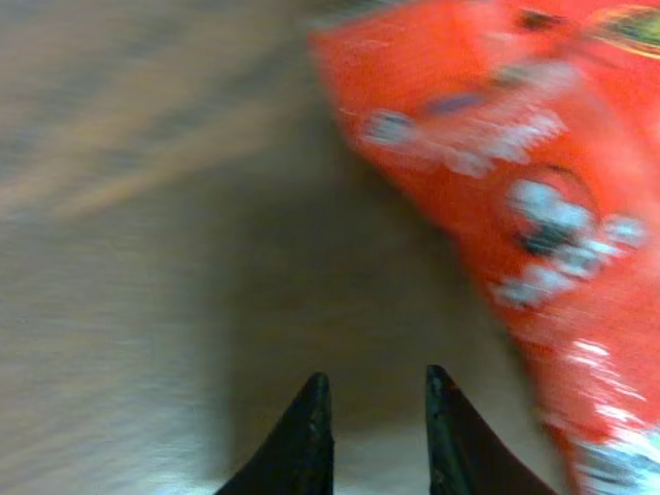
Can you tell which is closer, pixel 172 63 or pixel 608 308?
pixel 608 308

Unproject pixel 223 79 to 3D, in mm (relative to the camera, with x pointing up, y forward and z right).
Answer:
(46, 126, -29)

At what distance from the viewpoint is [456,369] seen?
11.7 centimetres

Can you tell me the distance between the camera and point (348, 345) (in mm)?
118

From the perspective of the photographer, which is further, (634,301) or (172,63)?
(172,63)

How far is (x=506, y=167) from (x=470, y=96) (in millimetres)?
18

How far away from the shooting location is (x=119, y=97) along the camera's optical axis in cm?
12.5

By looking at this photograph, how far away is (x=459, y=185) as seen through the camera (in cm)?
9.9

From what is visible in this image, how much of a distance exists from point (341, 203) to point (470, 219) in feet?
0.12

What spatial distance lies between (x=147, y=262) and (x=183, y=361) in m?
0.03

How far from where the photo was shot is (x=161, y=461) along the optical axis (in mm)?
114

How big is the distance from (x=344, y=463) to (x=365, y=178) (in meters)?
0.07

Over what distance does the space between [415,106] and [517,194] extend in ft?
0.10

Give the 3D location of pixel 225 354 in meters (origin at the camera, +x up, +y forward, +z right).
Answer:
(-0.027, 0.117, -0.026)

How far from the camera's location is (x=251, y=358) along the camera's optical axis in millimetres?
117

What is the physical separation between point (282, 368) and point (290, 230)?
0.04 meters

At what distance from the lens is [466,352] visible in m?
0.12

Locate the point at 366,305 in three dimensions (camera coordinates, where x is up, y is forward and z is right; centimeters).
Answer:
(-1.5, 11.9, 1.0)

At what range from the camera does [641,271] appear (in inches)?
3.67

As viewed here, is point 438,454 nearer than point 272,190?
Yes

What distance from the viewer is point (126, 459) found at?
114 mm
